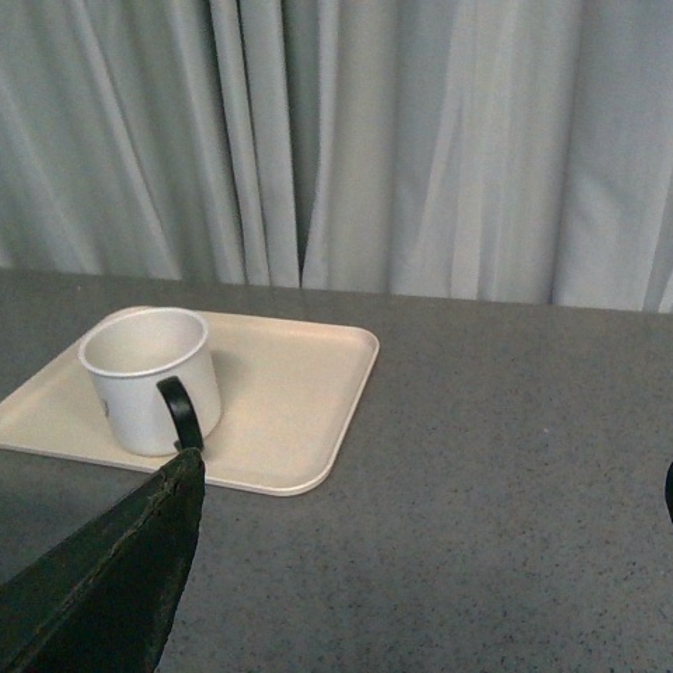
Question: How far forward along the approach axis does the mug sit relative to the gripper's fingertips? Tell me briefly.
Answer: That'd be 258 mm.

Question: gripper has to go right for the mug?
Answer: No.

